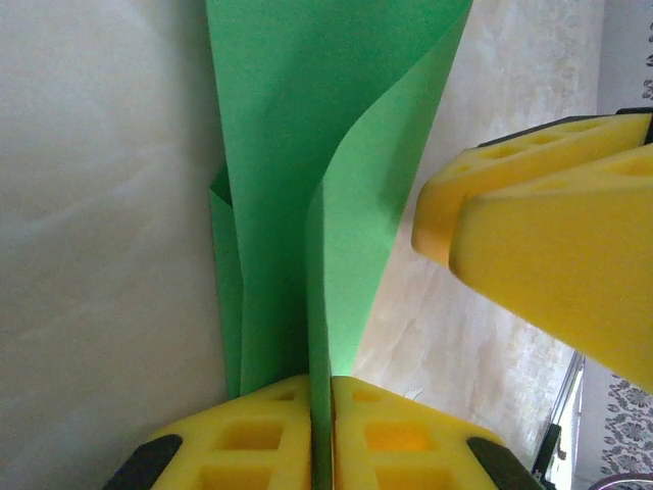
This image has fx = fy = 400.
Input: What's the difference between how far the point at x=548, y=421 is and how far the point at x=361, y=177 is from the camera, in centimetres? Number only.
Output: 31.1
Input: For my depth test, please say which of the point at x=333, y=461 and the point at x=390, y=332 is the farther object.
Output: point at x=390, y=332
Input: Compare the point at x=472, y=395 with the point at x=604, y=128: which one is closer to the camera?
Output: point at x=604, y=128
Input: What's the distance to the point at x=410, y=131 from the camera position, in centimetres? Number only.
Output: 10.9
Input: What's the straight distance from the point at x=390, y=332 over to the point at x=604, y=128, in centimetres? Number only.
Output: 8.2
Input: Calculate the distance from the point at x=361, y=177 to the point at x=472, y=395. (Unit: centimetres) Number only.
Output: 16.1
